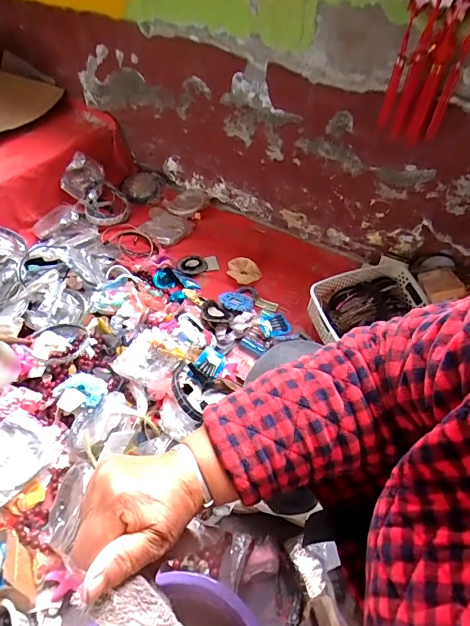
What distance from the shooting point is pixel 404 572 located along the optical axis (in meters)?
0.230

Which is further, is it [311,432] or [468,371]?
[311,432]

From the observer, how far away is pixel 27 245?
1.315m

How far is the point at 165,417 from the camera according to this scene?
74.4cm

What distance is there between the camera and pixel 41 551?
2.207 ft

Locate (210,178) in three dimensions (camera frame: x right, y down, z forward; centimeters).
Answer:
(-9.4, -52.4, 148.1)

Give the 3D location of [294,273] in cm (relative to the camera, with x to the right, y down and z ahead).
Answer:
(21.2, -14.2, 135.3)

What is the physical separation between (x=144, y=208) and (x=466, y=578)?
4.900ft

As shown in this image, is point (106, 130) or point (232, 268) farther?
point (106, 130)

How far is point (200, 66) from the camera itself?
1.197 m

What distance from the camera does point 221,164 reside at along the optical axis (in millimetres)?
1412

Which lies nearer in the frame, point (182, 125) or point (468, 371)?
point (468, 371)

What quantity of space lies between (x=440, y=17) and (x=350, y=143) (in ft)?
1.206

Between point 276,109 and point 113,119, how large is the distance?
0.784 m

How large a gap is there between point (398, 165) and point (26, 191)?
121.0 centimetres

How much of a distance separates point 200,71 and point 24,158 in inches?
28.27

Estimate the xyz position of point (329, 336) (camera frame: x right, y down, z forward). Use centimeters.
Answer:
(23.9, 5.8, 95.6)

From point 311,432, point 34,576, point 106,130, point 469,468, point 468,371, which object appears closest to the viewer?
point 469,468

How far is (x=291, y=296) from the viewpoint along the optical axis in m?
1.133

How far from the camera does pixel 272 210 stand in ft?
4.501

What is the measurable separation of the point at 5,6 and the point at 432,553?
6.997ft

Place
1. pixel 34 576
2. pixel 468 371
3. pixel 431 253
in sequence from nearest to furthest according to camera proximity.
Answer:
1. pixel 468 371
2. pixel 34 576
3. pixel 431 253

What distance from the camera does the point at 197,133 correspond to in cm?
138.1
